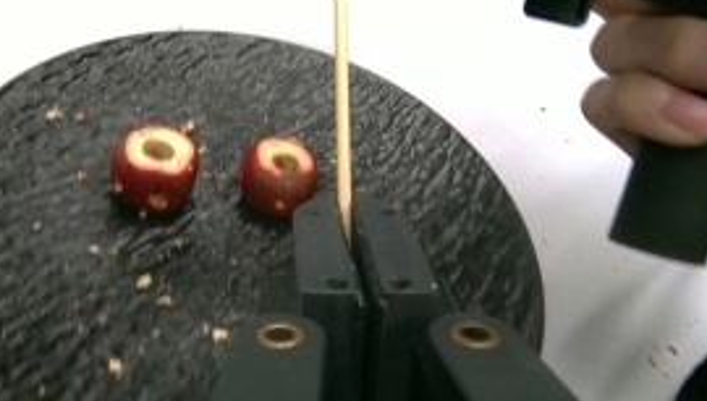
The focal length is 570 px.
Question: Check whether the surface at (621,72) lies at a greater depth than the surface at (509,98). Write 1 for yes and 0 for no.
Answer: 0

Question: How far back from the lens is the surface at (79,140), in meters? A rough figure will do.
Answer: 0.20 m.

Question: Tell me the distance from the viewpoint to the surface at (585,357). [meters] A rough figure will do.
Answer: 0.22 m.

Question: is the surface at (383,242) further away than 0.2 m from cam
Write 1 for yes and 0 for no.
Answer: 0

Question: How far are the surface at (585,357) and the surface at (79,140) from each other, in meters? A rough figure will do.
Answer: 0.21 m.

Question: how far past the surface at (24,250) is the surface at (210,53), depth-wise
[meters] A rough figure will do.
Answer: 0.09 m.

